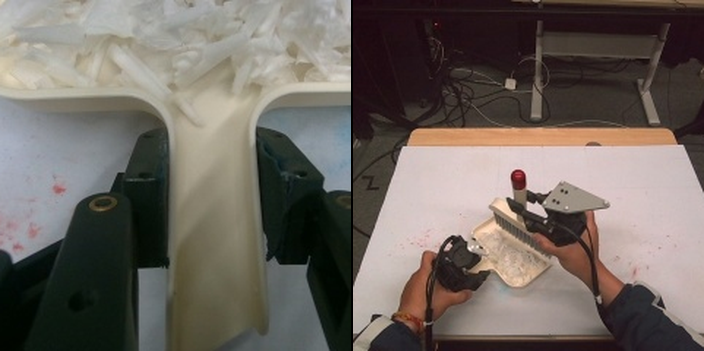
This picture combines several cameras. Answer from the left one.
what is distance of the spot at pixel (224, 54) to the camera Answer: 100 mm.
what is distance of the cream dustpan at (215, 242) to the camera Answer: 94 mm.
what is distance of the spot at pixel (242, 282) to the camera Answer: 91 mm.
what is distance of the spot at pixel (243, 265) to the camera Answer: 91 mm.
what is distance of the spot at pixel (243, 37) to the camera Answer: 98 mm.
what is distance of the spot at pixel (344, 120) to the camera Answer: 113 mm.
